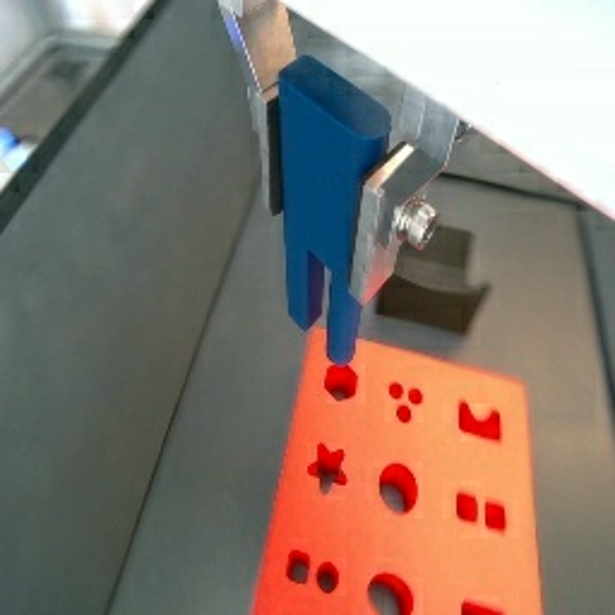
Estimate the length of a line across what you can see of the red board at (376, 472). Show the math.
True span ~ 23.3 cm
Edges: (282, 472), (529, 472)
Apparent span = 529 - 282 = 247 px
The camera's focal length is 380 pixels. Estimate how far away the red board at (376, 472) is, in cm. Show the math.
Distance = focal length * true span / apparent span = 380 * 23.3 / 247 = 35.8 cm
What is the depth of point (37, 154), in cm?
38.2
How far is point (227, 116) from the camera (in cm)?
56.7
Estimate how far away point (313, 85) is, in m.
0.121
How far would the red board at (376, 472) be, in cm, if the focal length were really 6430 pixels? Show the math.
Distance = focal length * true span / apparent span = 6430 * 23.3 / 247 = 606.6 cm
